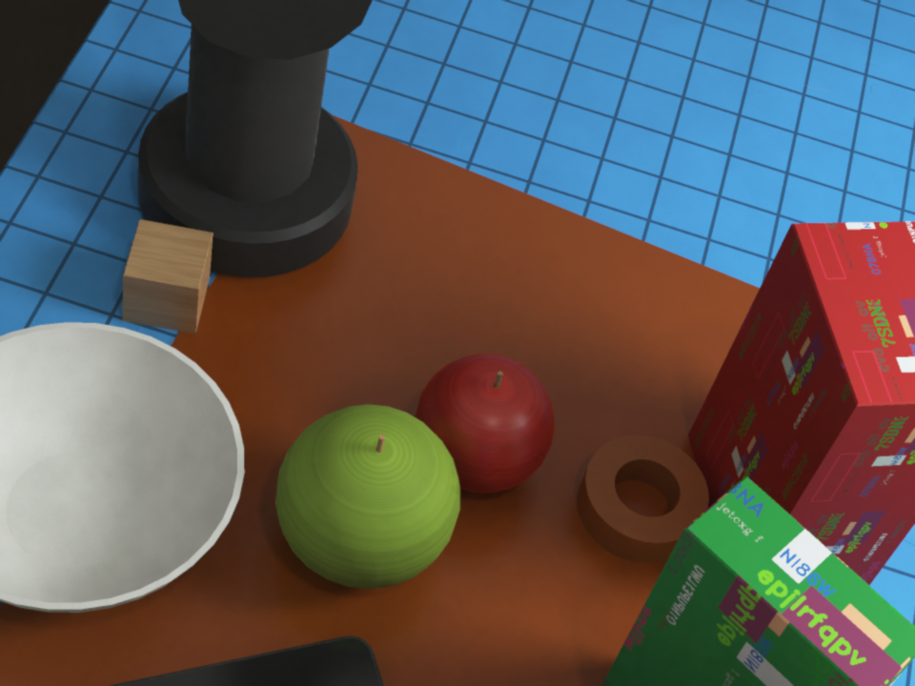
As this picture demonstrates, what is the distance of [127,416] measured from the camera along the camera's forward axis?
0.78m

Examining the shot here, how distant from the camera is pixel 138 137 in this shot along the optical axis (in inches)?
35.70

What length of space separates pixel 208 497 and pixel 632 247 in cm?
29.0

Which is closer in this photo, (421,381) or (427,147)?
(421,381)

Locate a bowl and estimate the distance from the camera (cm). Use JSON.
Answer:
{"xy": [108, 466], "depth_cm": 77.7}

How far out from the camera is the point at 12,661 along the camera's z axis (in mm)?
717

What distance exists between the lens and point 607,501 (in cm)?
79.2

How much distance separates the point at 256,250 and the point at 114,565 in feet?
0.59

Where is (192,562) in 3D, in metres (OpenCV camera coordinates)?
(-0.111, 0.092, 0.707)

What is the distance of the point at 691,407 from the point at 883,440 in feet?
0.58

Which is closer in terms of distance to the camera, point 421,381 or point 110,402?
point 110,402

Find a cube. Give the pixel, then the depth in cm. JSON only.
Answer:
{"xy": [167, 276], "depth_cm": 80.7}

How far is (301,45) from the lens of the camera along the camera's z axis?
0.74 m

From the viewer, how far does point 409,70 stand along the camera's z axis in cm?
97.1

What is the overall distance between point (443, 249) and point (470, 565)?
19.0cm

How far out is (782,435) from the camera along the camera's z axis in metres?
0.73

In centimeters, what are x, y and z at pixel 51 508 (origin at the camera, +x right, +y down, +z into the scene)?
(-18.2, 7.4, 75.9)

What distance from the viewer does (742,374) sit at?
775mm

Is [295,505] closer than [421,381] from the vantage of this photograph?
Yes
